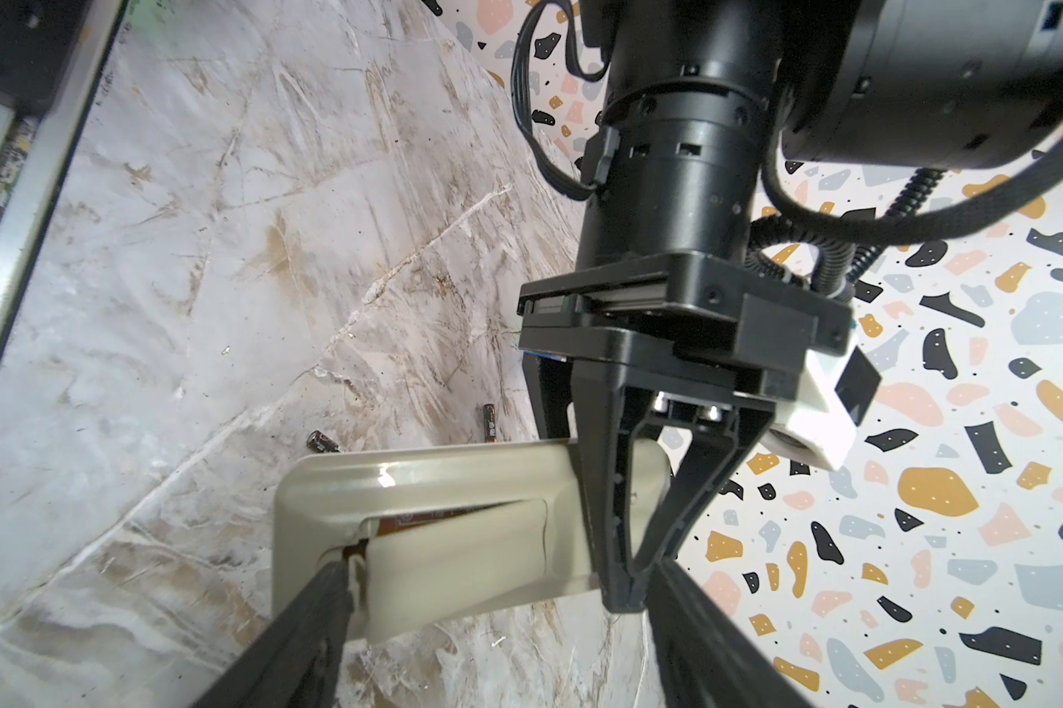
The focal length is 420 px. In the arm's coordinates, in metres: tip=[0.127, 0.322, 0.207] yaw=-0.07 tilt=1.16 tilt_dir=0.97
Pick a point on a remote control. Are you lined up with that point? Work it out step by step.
Remote control: pixel (431, 476)
Spot straight below the gripper: (422, 579)
Offset right in the image ~ -0.004 m
Offset up in the image ~ 0.024 m
Image right, in the arm's axes = (cos(yaw), sin(yaw)) = (cos(-0.07), sin(-0.07)) = (0.998, -0.070)
Image up, in the arm's axes = (-sin(yaw), cos(yaw)) = (0.070, 0.998)
Move = offset right * image right + offset up * image up = -0.004 * (0.998, -0.070) + 0.024 * (0.070, 0.998) = (-0.002, 0.024) m
Goal = tip + move = (0.127, 0.322) + (-0.002, 0.024) = (0.125, 0.346) m
Distance to move = sqrt((-0.002)**2 + 0.024**2) = 0.024 m
Lined up (within 0.02 m)? 0.024 >= 0.02, so no
